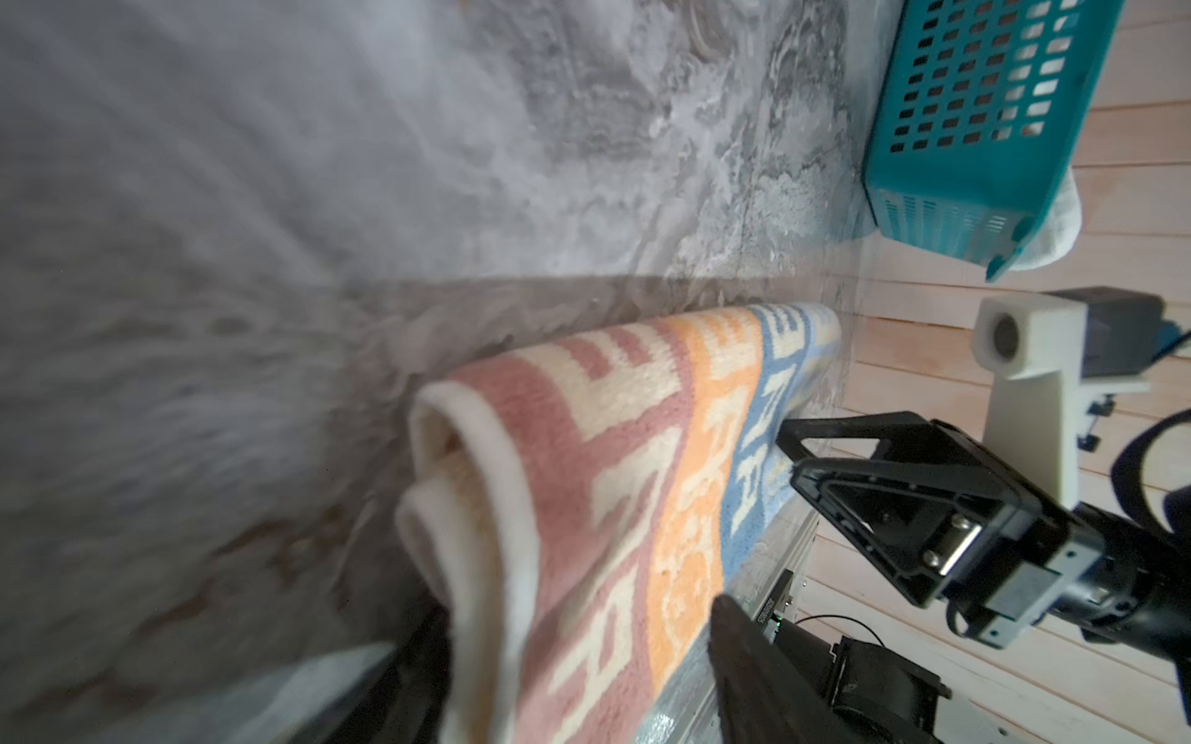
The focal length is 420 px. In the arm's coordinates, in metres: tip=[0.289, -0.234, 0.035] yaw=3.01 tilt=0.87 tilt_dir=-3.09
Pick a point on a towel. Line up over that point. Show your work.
Towel: pixel (597, 494)
Where the gripper would land: (575, 619)
Offset right in the image ≈ 0.007 m
Offset up in the image ≈ 0.027 m
Image right, in the arm's axes = (cos(yaw), sin(yaw)) = (cos(3.01), sin(3.01)) = (-0.991, 0.131)
Image up, in the arm's axes = (-sin(yaw), cos(yaw)) = (-0.131, -0.991)
Move = offset right * image right + offset up * image up = 0.007 * (-0.991, 0.131) + 0.027 * (-0.131, -0.991) = (-0.010, -0.026) m
Goal = tip + move = (0.289, -0.234) + (-0.010, -0.026) = (0.279, -0.260) m
Distance to move = sqrt((-0.010)^2 + (-0.026)^2) = 0.028 m
Already lined up (within 0.02 m)? 0.028 >= 0.02, so no
